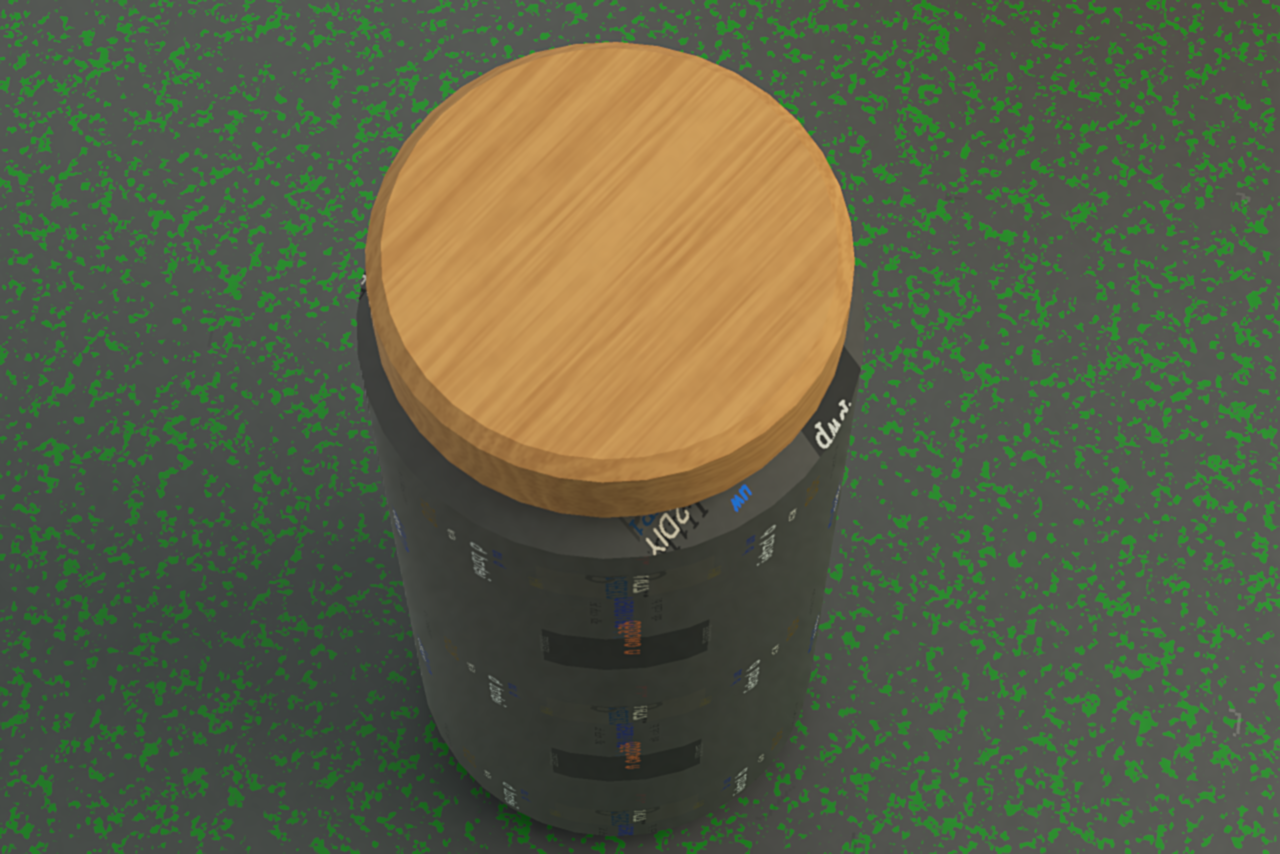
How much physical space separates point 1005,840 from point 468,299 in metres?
0.169

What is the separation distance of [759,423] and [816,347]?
0.011 meters

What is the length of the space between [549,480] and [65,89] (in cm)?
21.5

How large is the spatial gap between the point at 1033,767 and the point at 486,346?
16.8 centimetres

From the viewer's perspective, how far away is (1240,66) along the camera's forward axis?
1.772 feet

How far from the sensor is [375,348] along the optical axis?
0.376 meters

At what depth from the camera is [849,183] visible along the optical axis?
53.1 centimetres

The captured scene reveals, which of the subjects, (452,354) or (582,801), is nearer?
(452,354)

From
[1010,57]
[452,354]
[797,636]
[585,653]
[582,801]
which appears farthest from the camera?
[1010,57]

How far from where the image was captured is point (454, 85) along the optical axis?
53.8 cm

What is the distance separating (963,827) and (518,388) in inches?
6.37

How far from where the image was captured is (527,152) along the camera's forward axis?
0.366 m

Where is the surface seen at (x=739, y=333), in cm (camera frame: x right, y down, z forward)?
(1.1, -1.1, 35.7)

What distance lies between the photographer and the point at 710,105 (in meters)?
0.369

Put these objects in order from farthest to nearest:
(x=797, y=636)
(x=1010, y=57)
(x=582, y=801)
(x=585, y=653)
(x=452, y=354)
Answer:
1. (x=1010, y=57)
2. (x=582, y=801)
3. (x=797, y=636)
4. (x=585, y=653)
5. (x=452, y=354)

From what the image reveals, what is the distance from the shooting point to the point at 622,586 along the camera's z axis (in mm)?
377

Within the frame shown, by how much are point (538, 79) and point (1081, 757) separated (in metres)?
0.174

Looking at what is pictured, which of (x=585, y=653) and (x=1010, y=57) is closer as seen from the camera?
(x=585, y=653)

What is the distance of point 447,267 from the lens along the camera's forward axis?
1.182 feet

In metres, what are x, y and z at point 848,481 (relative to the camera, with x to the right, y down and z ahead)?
(0.034, 0.009, 0.509)

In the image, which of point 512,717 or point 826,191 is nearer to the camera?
point 826,191

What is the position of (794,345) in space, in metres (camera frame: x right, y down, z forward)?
(0.018, -0.009, 0.356)

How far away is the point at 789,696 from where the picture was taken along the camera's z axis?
461 millimetres
